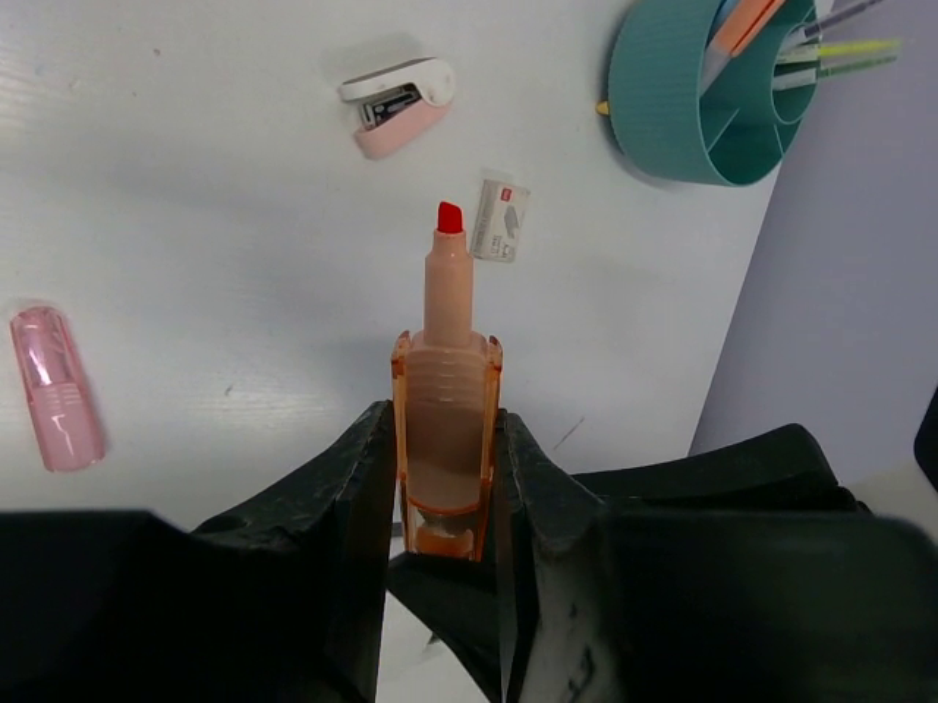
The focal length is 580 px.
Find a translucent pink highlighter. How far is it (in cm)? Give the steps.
Pixel: (69, 435)
Opposite edges: (31, 307), (79, 469)
Apparent size = √((79 − 31)² + (469 − 307)²) = 169 px
Physical size ≈ 8.6 cm
Depth = focal length × physical size ÷ apparent size = 580 × 8.6 ÷ 169 = 29.5 cm
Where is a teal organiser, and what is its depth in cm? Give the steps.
Pixel: (754, 116)
Opposite edges: (607, 93), (814, 93)
Apparent size = 814 − 607 = 207 px
Physical size ≈ 14.6 cm
Depth = focal length × physical size ÷ apparent size = 580 × 14.6 ÷ 207 = 40.9 cm
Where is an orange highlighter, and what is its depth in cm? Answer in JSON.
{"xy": [730, 37], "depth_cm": 34.0}
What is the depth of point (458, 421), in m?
0.142
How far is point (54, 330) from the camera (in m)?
0.277
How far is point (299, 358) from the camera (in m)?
0.362
